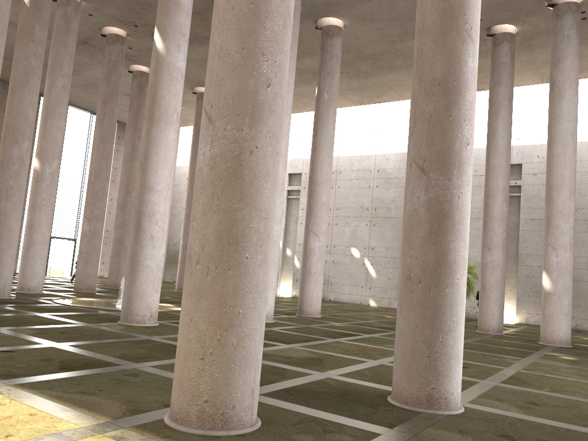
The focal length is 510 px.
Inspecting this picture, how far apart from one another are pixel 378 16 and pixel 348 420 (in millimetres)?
15719

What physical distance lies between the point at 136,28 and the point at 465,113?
17574mm

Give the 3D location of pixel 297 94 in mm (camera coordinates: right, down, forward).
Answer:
(162, -6464, 26117)

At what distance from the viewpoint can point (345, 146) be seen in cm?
2897

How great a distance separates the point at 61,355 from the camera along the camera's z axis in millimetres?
7094

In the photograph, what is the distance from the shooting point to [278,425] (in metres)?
4.72

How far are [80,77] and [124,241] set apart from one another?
9.48 m

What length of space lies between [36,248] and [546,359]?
1540 centimetres

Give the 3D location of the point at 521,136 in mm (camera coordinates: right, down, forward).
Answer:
(10658, -3938, 23837)

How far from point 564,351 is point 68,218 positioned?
91.7ft

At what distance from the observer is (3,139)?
47.9ft

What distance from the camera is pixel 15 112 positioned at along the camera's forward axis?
14.6 meters

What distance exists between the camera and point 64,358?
271 inches

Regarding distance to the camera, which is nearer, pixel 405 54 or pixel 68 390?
pixel 68 390

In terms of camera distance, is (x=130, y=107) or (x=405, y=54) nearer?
(x=405, y=54)

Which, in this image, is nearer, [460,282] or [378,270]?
[460,282]

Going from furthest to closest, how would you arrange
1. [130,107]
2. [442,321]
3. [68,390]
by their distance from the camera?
[130,107]
[442,321]
[68,390]

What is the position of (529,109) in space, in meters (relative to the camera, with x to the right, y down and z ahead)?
(11.02, -5.19, 23.80)

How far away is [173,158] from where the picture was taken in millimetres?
11647

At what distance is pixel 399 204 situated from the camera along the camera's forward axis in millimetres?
26718

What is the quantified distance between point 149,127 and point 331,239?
60.1 ft

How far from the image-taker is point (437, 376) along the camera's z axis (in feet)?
18.8

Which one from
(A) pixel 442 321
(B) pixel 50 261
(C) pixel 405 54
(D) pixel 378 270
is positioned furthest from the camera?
(B) pixel 50 261
